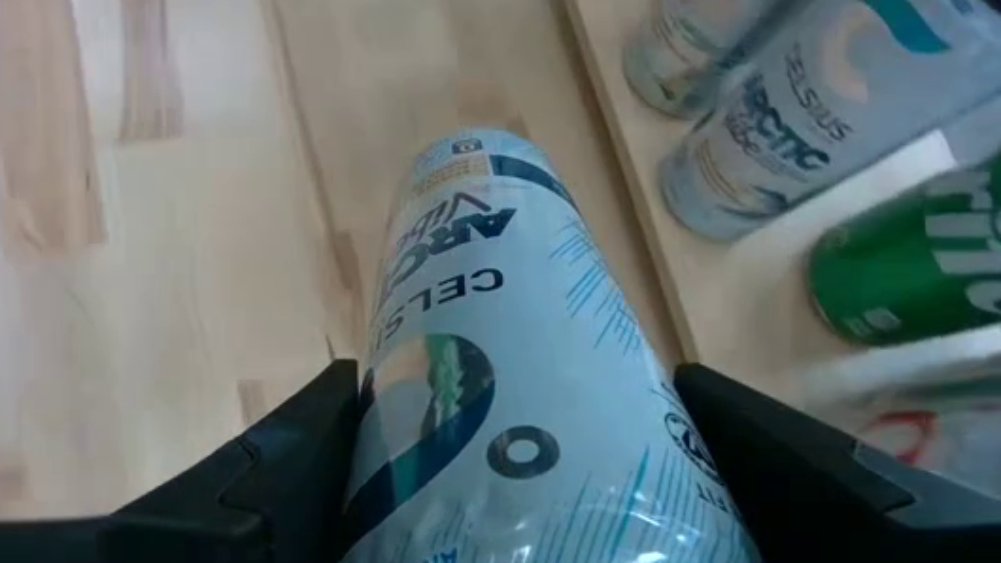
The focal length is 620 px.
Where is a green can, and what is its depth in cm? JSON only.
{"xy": [964, 257], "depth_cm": 21.8}
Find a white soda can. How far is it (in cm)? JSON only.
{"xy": [699, 34], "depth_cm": 25.5}
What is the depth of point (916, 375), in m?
0.297
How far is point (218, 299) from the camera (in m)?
0.287
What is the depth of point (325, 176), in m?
0.314
